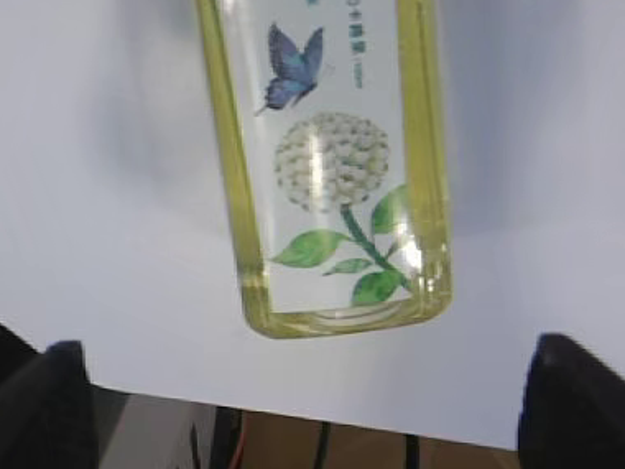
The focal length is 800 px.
| distance camera to the point at (x=509, y=211) | 10.4 inches. |
| depth to the point at (x=517, y=405) | 11.4 inches. |
| camera-to-point at (x=22, y=68) distance | 9.7 inches. |
| distance between the point at (x=388, y=278) and the point at (x=489, y=343) | 3.6 inches. |
| the point at (x=229, y=58) → the point at (x=461, y=320) length | 5.3 inches. |
